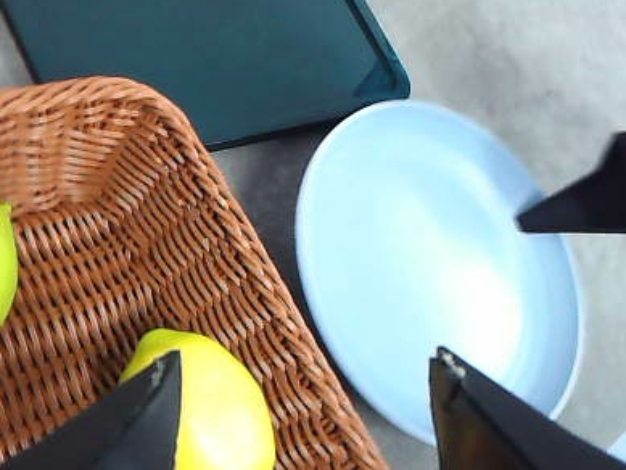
(1) Depth reading at the flat dark tray at (193,24)? Round it.
Solution: 0.46 m
(2) which is deeper the point at (200,158) or the lemon at (206,428)
Solution: The point at (200,158)
(3) Tell me the distance from the viewpoint to the light-blue plate at (424,272). Round it.
Solution: 0.47 m
(4) How far off is the flat dark tray at (193,24) from the lemon at (206,428)? Round it.
Solution: 0.28 m
(5) Compute the depth of the point at (53,60) in camera coordinates. Round it.
Solution: 0.39 m
(6) Is the separation between the point at (238,346) and the camera under 0.7 m? Reply YES or NO.
Solution: YES
